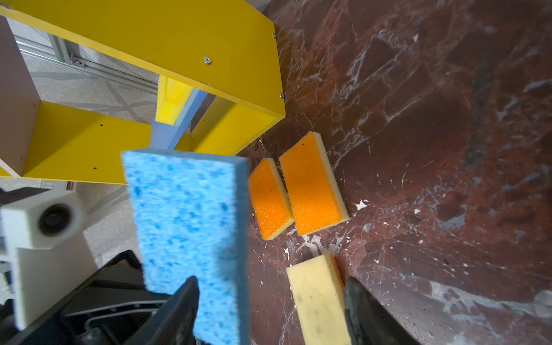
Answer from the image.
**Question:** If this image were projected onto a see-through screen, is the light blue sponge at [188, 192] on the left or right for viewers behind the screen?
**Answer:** Right.

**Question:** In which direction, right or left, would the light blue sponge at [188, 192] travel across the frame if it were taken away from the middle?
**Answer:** Left.

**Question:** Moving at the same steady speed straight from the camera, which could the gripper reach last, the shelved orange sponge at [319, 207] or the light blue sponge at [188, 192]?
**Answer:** The shelved orange sponge.

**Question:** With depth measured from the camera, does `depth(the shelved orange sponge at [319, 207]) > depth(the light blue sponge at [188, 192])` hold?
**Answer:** Yes.

